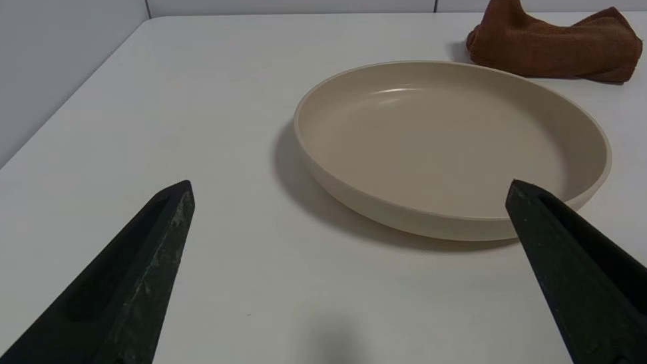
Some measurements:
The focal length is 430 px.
The distance between the lens and the surface at column 329, row 46 is 49 cm.
The camera is separated from the cloth @ column 554, row 46 by 41 cm.
The plate @ column 451, row 140 lies at a distance from the cloth @ column 554, row 46 of about 17 cm.
From the camera's viewpoint, the closer of the surface at column 20, row 217 and the plate @ column 451, row 140 is the surface at column 20, row 217.
